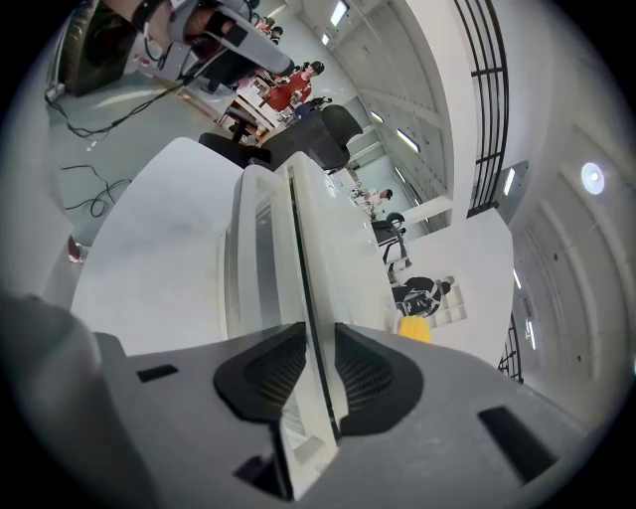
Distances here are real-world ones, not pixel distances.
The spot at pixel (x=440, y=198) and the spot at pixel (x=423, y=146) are 1523 millimeters apart.
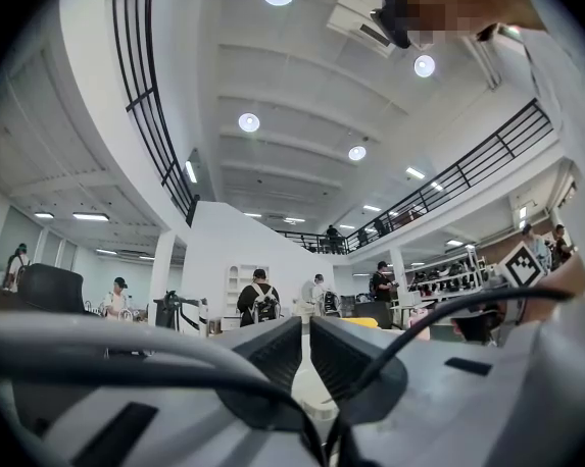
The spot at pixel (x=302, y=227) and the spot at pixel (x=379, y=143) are 6601 millimeters apart.
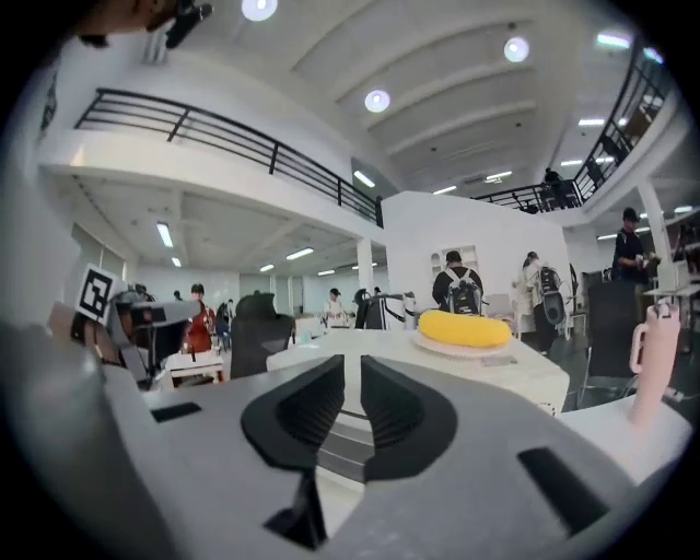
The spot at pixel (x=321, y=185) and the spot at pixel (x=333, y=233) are 1197 millimeters apart.
